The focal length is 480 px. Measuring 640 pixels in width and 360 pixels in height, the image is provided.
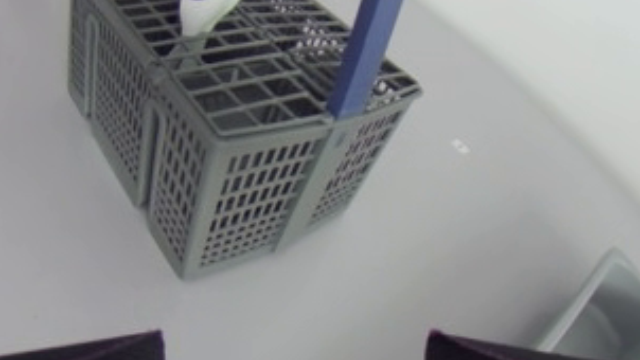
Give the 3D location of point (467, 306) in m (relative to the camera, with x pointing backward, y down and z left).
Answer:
(-0.342, 0.093, -0.112)

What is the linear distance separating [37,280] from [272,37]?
0.644 ft

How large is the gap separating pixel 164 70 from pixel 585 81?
0.620 m

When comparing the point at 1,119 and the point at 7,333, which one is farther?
the point at 1,119

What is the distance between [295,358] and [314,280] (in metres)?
0.060

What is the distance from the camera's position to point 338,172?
28.9cm

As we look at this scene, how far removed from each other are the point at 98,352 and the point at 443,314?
0.961 ft

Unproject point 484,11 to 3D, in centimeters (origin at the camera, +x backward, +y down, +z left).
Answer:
(-71.5, -27.5, -26.5)

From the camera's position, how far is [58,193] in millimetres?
288

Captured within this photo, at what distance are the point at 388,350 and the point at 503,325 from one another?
0.109 metres

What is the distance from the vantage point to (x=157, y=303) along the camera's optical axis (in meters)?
0.262

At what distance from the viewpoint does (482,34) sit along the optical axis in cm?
73.0

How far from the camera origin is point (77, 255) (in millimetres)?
264

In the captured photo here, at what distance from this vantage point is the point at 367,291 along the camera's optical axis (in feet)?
1.052

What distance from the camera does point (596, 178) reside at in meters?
0.581

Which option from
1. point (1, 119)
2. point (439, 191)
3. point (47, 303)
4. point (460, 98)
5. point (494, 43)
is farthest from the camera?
point (494, 43)

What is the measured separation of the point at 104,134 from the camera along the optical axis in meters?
0.310

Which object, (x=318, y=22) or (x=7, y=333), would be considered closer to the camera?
(x=7, y=333)

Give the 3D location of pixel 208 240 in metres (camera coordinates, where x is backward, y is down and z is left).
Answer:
(-0.256, 0.032, 0.060)

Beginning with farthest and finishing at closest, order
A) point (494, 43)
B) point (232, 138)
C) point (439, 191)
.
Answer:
point (494, 43) > point (439, 191) > point (232, 138)

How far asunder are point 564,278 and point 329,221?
24.1cm

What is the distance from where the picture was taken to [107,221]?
0.287 m

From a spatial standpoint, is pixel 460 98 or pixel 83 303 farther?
pixel 460 98
